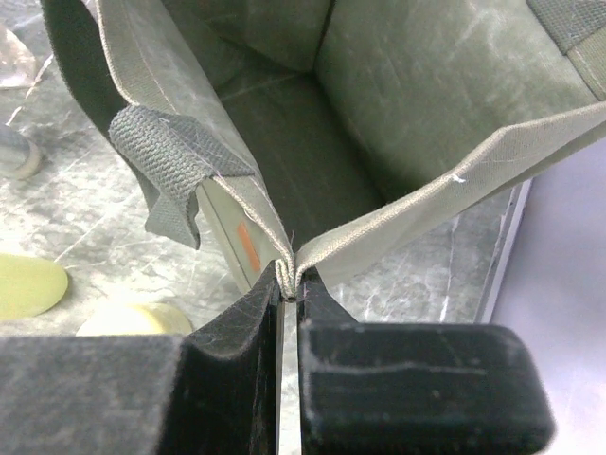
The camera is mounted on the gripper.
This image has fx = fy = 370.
> Need the farther of the strap handle at (166, 166) and the spot at (328, 307) from the camera.
The strap handle at (166, 166).
> i need the depth for the spot at (190, 165)
Report lengths in inches.
5 inches.
> Give an estimate of the distance between the spot at (190, 165) and the spot at (77, 176). Report lengths in inches.
15 inches.
> Judge whether the spot at (544, 210) lies more than 10 inches away from the camera. Reply YES or NO.
YES.
